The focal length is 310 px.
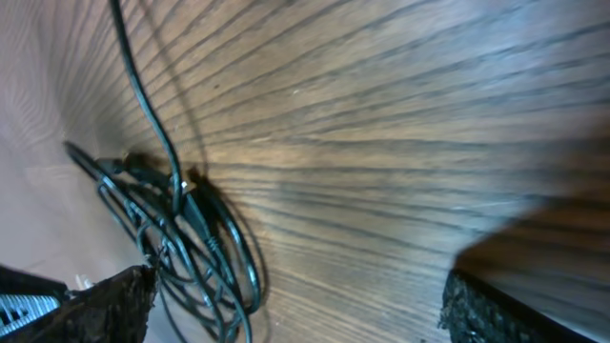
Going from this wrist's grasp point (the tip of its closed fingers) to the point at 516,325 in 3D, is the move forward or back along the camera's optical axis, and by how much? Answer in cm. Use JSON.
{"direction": "back", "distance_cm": 3.0}

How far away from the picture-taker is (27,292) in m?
0.17

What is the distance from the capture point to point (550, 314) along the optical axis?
8.3 cm

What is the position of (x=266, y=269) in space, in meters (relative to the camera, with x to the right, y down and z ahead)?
(-0.020, 0.055, 0.170)

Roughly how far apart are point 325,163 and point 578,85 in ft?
0.23

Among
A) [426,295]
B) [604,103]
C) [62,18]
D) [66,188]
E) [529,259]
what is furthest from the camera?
[66,188]

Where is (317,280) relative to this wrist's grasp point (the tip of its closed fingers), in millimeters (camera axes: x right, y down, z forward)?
(7, 17, 49)

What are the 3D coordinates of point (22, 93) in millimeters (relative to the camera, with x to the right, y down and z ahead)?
(-361, -98, 395)

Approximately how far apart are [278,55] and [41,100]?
0.38 metres

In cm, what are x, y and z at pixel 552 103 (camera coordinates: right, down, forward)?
(5.3, -1.4, 6.5)

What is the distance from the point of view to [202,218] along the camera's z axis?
0.17m

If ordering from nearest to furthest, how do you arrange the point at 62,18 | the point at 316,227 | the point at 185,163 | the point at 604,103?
the point at 604,103
the point at 316,227
the point at 185,163
the point at 62,18

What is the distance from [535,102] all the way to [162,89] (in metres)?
0.16

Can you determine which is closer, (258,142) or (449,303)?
(449,303)

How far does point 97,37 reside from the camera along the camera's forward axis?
0.19 metres

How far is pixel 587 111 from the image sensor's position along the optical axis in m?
0.06

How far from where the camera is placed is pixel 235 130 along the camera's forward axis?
0.454ft

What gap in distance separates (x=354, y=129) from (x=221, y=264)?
120mm

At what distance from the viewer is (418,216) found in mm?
97

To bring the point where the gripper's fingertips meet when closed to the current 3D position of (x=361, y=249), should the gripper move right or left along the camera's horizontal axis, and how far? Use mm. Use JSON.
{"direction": "right", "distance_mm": 23}

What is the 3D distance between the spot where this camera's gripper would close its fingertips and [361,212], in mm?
33

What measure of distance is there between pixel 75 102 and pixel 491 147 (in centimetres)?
31.7

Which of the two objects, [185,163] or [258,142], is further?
[185,163]

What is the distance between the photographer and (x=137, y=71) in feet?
0.57

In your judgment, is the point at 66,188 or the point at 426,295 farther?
the point at 66,188

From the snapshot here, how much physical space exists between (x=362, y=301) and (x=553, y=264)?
0.236ft

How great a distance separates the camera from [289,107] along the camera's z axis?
0.11 metres
